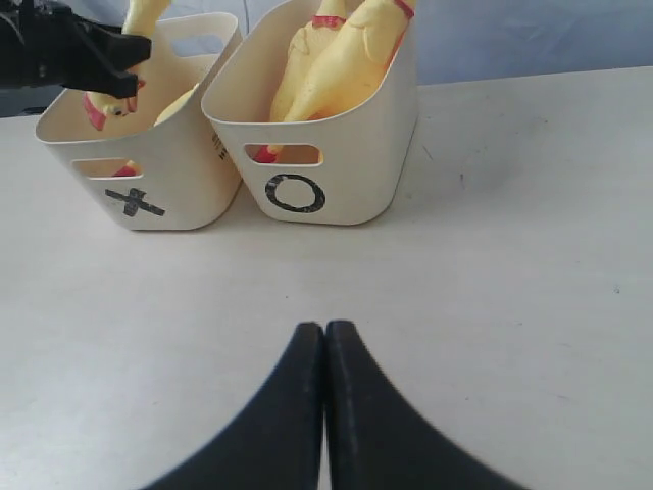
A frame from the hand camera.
**Camera-to-spot at pixel 492,311 range, in mm?**
419

**Need the camera-distance difference: the spot at pixel 156,168 minus the spot at pixel 546,476. Give it in mm.**
171

**Estimate how far from the lens the spot at pixel 163,57 is. Give it in mm.**
677

